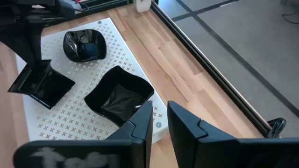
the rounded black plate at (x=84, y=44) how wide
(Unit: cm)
8.3 cm
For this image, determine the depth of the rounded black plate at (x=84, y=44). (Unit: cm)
31.4 cm
